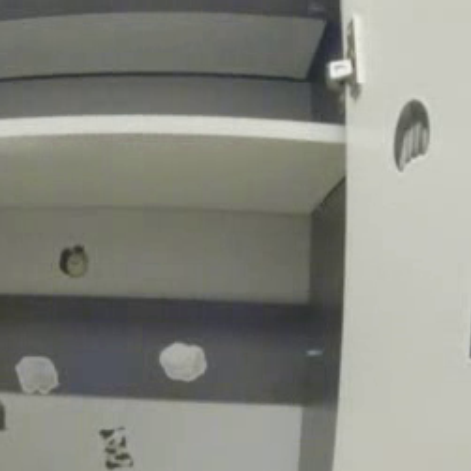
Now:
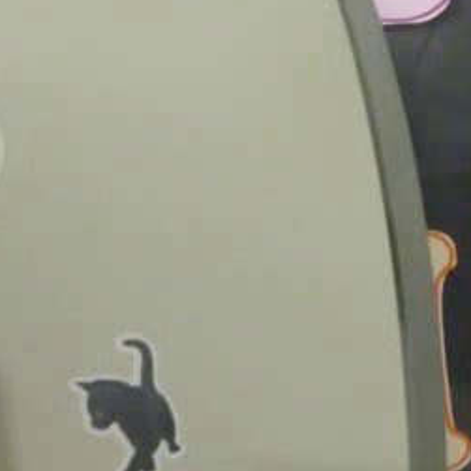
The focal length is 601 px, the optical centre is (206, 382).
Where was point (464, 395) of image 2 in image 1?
hidden
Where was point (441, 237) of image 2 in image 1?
hidden
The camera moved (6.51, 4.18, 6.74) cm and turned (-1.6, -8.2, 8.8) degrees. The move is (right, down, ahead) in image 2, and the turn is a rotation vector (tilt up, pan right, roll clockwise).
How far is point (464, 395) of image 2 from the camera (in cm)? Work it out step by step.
Same point in image 1: hidden, so can't triangulate
Depth ≈ 65.1 cm
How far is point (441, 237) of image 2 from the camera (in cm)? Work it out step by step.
Same point in image 1: hidden, so can't triangulate
Depth ≈ 61.8 cm
